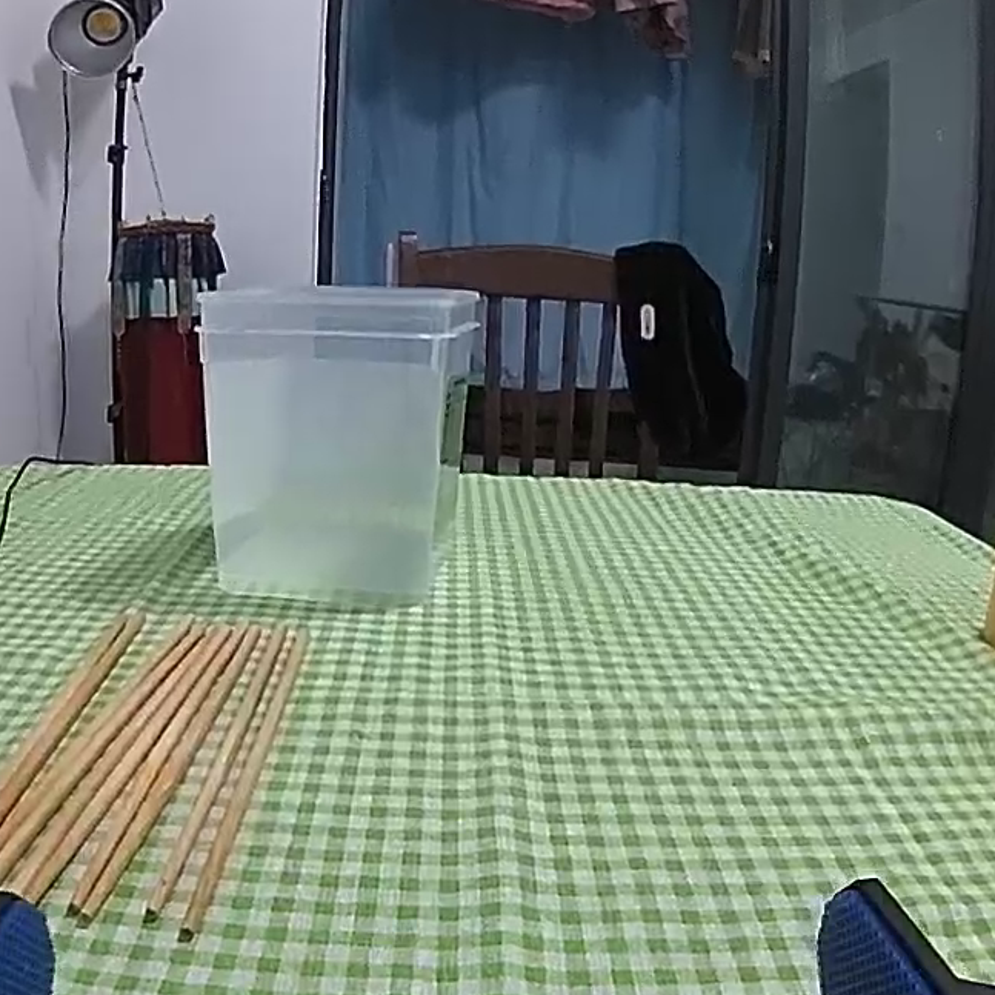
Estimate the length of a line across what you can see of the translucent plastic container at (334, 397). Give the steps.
Actual size ≈ 17.6 cm
Opposite edges: (339, 288), (339, 597)
Size in pixels = 597 - 288 = 309 px
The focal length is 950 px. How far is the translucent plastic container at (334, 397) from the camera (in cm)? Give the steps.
Distance from the camera = focal length · actual size / size in pixels = 950 · 17.6 / 309 = 54.1 cm
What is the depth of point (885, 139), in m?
1.93
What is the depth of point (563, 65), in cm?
283.1
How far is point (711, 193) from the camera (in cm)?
295.0
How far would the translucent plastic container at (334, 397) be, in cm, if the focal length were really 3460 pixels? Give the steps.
Distance from the camera = focal length · actual size / size in pixels = 3460 · 17.6 / 309 = 197.1 cm
